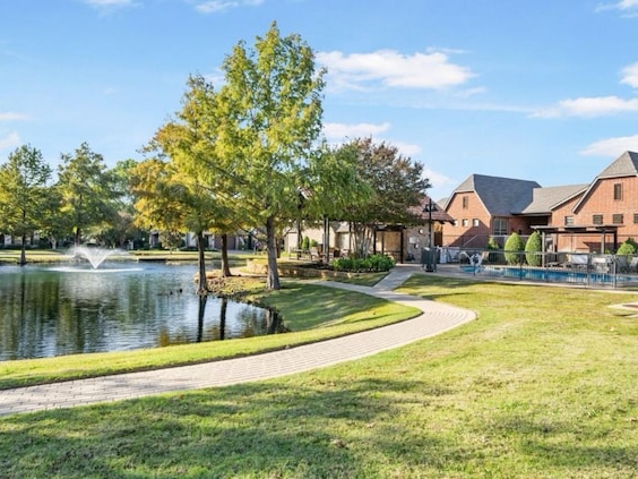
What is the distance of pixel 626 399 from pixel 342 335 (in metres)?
5.50

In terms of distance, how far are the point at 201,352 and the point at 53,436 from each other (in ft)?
13.8

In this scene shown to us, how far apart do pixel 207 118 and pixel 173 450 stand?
19.2 metres

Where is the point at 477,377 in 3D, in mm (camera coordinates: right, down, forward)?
(2088, 1813, 6816)

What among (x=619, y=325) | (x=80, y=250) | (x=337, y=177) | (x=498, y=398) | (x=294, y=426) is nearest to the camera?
(x=294, y=426)

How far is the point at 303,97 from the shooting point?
21432 millimetres

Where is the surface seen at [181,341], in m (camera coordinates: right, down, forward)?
(-3.66, 2.71, 13.74)

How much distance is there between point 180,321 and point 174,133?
10156 millimetres

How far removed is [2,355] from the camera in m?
11.8

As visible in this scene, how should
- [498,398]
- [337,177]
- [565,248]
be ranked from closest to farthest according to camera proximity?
[498,398]
[337,177]
[565,248]

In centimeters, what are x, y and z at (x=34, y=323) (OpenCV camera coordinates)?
(-875, 257, 1582)

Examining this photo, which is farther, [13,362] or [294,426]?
[13,362]

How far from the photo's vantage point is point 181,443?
4.64 m

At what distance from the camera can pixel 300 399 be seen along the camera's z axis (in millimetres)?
5960

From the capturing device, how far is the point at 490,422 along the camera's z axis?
520 centimetres

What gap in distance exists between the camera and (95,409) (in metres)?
5.62

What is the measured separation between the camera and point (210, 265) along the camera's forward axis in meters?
41.6

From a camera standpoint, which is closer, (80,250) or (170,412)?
(170,412)

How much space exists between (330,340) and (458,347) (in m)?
2.51

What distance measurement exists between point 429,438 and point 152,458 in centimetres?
246

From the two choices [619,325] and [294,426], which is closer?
[294,426]

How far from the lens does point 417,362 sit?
25.3ft

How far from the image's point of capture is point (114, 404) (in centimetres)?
578
